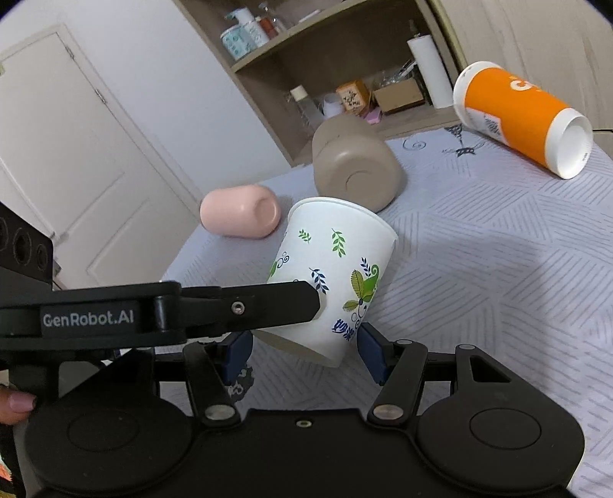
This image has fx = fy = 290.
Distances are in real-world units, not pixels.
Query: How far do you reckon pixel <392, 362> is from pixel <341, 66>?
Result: Around 90.3 centimeters.
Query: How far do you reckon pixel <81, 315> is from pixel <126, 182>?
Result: Around 139.4 centimeters.
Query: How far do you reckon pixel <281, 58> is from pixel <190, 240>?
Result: Around 69.0 centimeters.
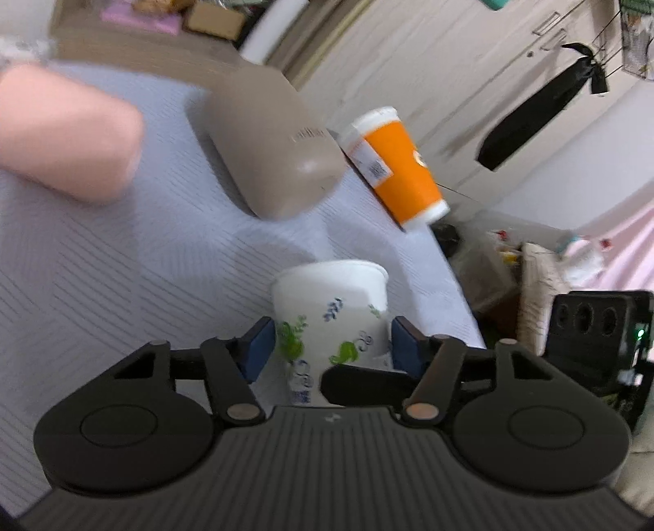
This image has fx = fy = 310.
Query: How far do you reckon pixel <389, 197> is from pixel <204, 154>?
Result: Around 20.4 centimeters.
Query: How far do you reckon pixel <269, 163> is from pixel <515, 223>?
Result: Around 133.7 centimeters.
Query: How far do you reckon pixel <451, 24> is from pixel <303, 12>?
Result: Around 29.3 centimeters.
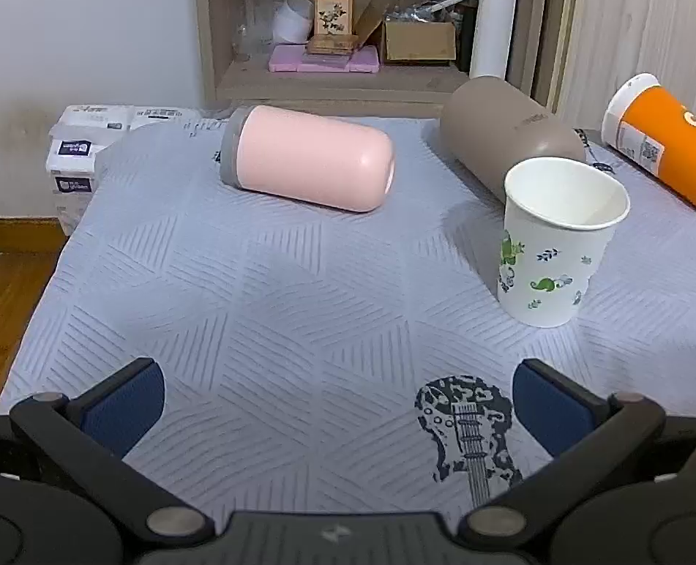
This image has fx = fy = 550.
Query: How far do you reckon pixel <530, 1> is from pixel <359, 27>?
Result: Around 31.7 centimeters.
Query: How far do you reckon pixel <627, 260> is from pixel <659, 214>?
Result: Around 8.6 centimeters.
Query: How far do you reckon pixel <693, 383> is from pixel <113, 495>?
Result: Around 31.5 centimeters.
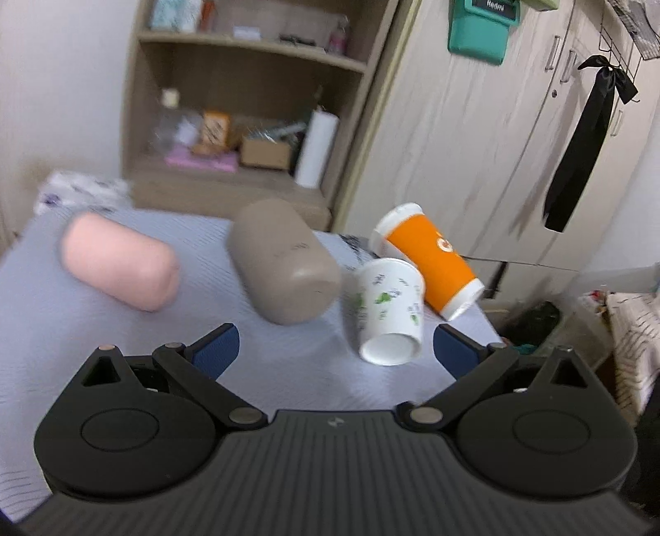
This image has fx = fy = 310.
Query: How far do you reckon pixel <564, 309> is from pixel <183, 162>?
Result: Around 147.6 centimeters.
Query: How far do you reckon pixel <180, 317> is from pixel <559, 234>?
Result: Around 109.8 centimeters.
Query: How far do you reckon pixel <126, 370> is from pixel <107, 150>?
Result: Around 108.7 centimeters.
